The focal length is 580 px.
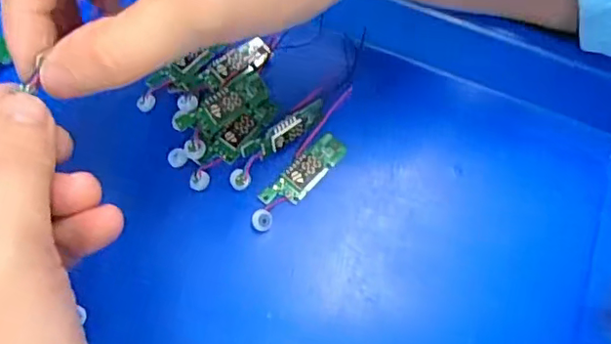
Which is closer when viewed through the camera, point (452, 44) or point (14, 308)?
point (14, 308)

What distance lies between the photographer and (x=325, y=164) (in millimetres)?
242

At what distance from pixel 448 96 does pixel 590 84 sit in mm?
60

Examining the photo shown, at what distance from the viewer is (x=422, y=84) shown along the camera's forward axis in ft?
0.893

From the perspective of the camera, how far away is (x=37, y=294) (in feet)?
0.419

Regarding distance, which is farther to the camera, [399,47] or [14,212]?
[399,47]

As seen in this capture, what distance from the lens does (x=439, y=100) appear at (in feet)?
0.896

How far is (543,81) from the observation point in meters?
0.258

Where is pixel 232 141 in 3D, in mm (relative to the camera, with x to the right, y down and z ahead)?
(-30, -13, 240)

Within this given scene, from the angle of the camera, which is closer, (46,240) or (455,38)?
(46,240)

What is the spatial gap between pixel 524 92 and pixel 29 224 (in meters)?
0.212

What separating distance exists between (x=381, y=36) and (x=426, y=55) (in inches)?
0.87

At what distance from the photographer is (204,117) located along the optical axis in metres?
0.239

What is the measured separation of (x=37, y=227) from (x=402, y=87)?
0.602 ft

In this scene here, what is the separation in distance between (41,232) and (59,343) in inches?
1.02

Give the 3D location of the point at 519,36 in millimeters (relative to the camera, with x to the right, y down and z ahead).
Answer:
(92, -58, 251)

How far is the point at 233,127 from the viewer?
0.795 ft

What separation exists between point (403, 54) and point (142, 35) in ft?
0.460

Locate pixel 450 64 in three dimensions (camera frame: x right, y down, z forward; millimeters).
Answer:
(66, -49, 264)

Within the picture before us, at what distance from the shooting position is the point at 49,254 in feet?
0.435

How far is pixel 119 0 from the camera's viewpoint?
0.676 ft

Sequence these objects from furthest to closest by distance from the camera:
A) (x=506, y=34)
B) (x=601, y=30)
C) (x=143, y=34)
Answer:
(x=506, y=34), (x=601, y=30), (x=143, y=34)

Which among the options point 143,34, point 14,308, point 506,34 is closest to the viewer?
point 14,308
